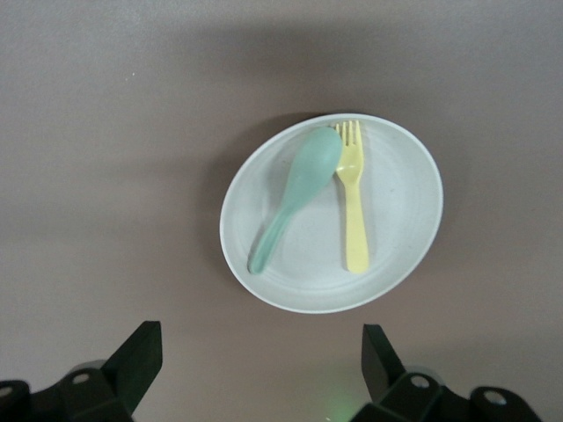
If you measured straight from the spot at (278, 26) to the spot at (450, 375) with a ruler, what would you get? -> 49.4cm
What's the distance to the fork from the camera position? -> 32.0cm
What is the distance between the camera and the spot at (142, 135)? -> 27.0cm
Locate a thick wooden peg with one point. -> No thick wooden peg in this image
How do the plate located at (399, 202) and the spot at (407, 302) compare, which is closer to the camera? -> The plate located at (399, 202)
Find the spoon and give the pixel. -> (299, 190)
